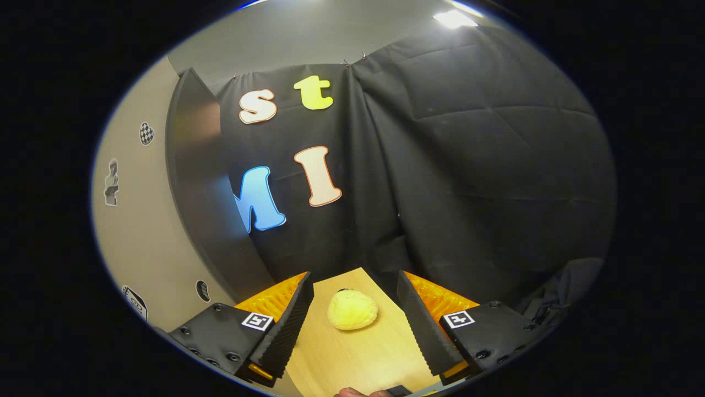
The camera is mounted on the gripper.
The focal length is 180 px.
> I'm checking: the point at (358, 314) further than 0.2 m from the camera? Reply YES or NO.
YES
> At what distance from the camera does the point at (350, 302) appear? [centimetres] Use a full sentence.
The point at (350, 302) has a depth from the camera of 48.1 cm.
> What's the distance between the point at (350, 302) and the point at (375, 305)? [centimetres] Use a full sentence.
The point at (350, 302) and the point at (375, 305) sit about 8.7 cm from each other.
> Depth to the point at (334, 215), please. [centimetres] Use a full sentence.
Measured from the camera, the point at (334, 215) is 88.0 cm away.
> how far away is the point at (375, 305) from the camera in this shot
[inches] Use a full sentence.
The camera is separated from the point at (375, 305) by 19.2 in.
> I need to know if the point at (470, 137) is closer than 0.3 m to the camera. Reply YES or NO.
NO
